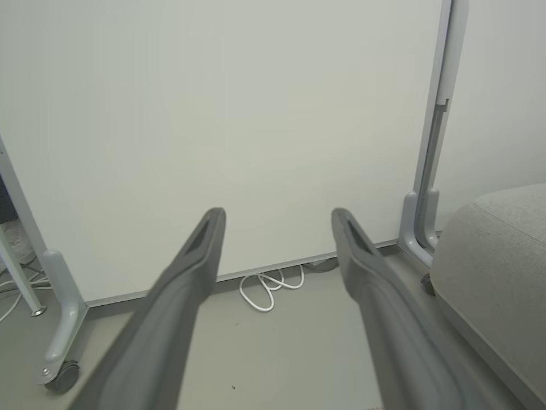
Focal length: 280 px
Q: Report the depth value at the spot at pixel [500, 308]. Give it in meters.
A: About 0.463 m
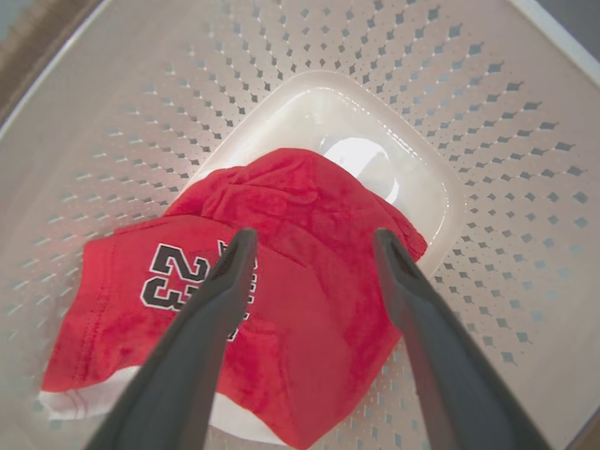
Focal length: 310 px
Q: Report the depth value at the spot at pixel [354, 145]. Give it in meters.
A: About 0.244 m
